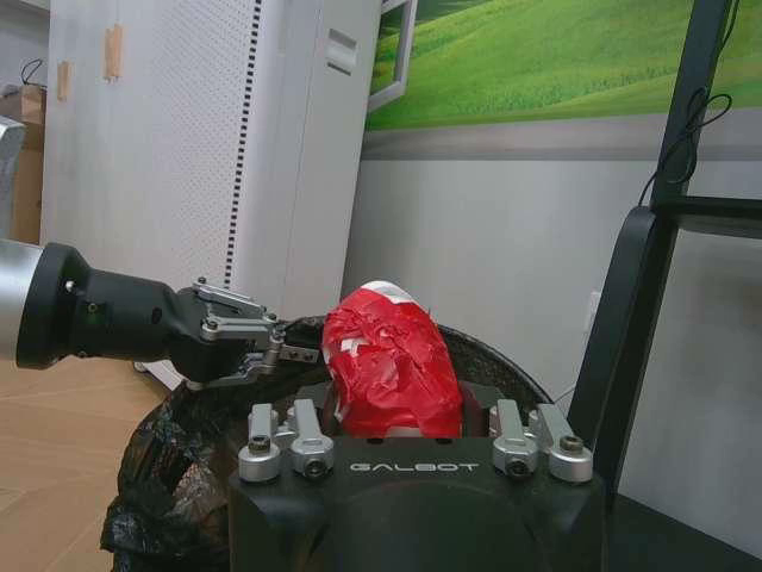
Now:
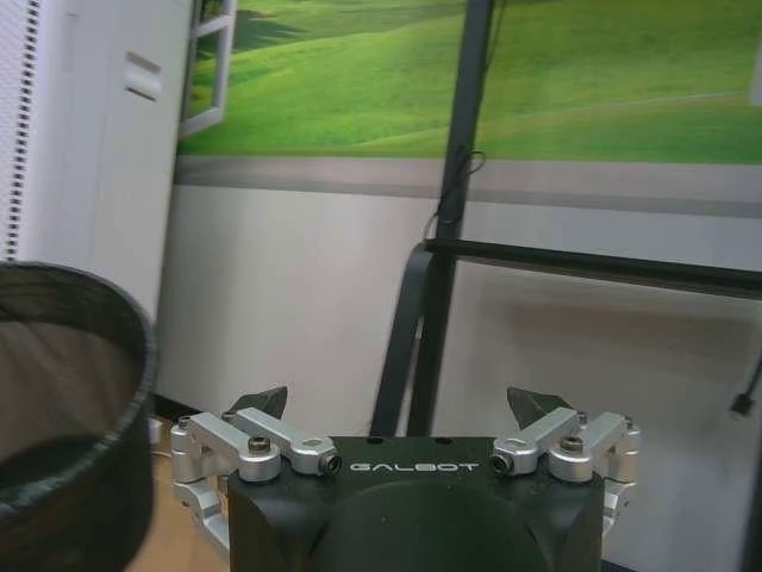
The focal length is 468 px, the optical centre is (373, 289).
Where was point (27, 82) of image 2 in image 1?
[251, 65]
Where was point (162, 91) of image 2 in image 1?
[356, 65]
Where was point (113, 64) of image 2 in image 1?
[318, 42]
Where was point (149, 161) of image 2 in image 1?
[344, 134]
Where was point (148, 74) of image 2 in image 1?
[345, 49]
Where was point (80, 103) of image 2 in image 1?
[291, 81]
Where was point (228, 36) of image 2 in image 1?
[412, 8]
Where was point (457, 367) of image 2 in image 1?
[665, 353]
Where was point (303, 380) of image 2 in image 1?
hidden
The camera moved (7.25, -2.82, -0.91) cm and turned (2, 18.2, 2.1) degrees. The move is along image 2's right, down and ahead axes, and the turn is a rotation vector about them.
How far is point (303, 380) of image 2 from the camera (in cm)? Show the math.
Match in image 1: hidden, so can't triangulate
Depth: about 114.6 cm
